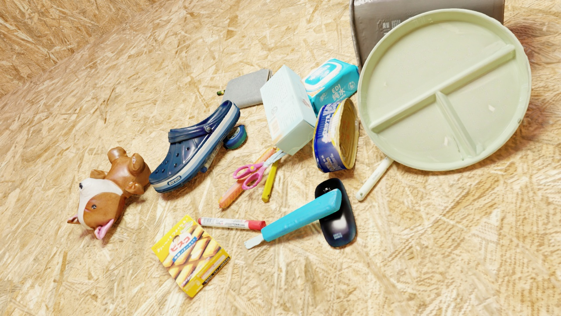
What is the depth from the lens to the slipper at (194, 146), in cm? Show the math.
Edge pixels: (149, 182), (238, 107)
Actual size parallel to the image plane ≈ 24.6 cm
Size in pixels = √((238 - 149)² + (182 - 107)²) = 116 px
Focal length ≈ 400 px
Distance from the camera = focal length · actual size / size in pixels = 400 · 24.6 / 116 = 84.8 cm
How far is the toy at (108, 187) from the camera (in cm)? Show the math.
Edge pixels: (136, 153), (71, 223)
Actual size parallel to the image plane ≈ 21.0 cm
Size in pixels = √((136 - 71)² + (223 - 153)²) = 96 px
Distance from the camera = focal length · actual size / size in pixels = 400 · 21.0 / 96 = 87.5 cm
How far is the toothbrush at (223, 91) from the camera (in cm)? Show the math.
Edge pixels: (217, 95), (270, 71)
Actual size parallel to the image plane ≈ 15.1 cm
Size in pixels = √((270 - 217)² + (95 - 71)²) = 58 px
Distance from the camera = focal length · actual size / size in pixels = 400 · 15.1 / 58 = 104.1 cm
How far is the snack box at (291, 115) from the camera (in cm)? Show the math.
Edge pixels: (273, 75), (302, 147)
Actual size parallel to the image plane ≈ 14.7 cm
Size in pixels = √((302 - 273)² + (147 - 75)²) = 78 px
Distance from the camera = focal length · actual size / size in pixels = 400 · 14.7 / 78 = 75.4 cm
